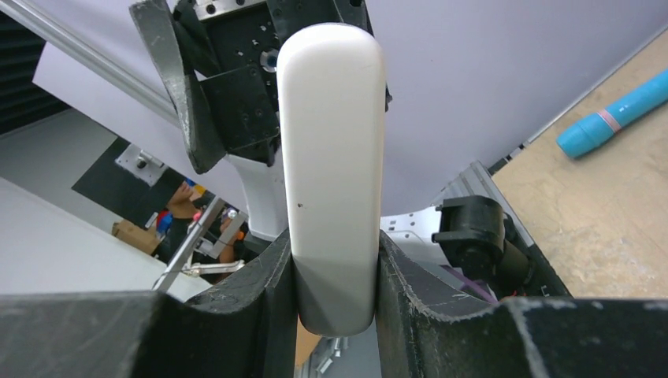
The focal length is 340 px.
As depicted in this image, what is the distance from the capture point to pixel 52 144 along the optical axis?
9.684 ft

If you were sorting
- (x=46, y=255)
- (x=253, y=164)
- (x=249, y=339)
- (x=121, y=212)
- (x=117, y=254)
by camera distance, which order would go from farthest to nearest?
(x=117, y=254)
(x=46, y=255)
(x=121, y=212)
(x=253, y=164)
(x=249, y=339)

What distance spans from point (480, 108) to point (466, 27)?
0.484ft

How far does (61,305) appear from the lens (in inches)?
1.27

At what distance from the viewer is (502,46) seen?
575mm

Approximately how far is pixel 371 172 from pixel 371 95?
0.021 metres

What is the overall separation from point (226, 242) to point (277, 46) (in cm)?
97.8

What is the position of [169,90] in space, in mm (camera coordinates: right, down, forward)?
(-93, -56, 185)

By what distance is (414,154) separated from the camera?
0.698 meters

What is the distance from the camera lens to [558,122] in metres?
0.579

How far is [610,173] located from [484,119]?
9.80 inches

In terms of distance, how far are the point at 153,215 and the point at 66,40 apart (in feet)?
1.838

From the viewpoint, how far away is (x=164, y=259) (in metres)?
2.801

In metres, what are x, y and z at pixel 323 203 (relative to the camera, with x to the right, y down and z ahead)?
(-0.005, 0.003, 0.096)

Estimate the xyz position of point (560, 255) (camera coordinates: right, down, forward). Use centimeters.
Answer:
(28.5, 8.0, 43.9)

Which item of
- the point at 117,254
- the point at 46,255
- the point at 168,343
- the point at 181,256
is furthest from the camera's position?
the point at 117,254

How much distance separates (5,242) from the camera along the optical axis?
2.153m

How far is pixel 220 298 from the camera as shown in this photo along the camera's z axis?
7.4cm

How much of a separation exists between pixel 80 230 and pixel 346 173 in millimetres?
3071

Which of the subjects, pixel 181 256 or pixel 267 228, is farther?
pixel 181 256

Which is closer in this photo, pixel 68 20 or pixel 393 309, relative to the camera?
pixel 393 309

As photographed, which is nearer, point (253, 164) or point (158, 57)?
point (158, 57)

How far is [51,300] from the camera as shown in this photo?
33 mm
